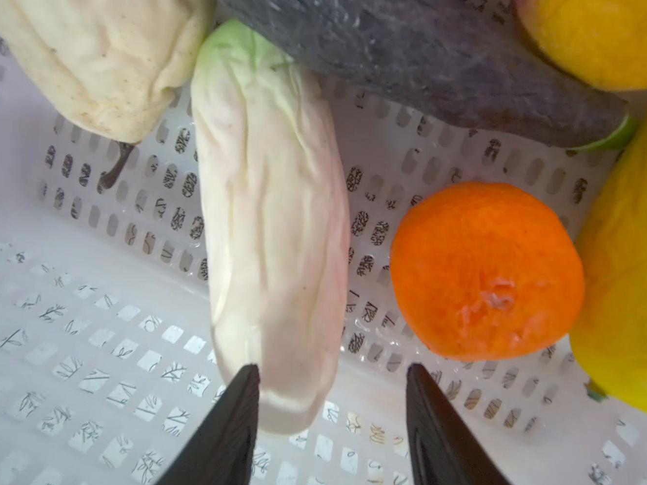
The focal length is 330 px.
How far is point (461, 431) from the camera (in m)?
0.068
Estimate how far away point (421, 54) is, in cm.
8.4
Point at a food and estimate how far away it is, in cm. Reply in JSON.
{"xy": [485, 266], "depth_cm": 9.5}
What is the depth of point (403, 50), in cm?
8.3
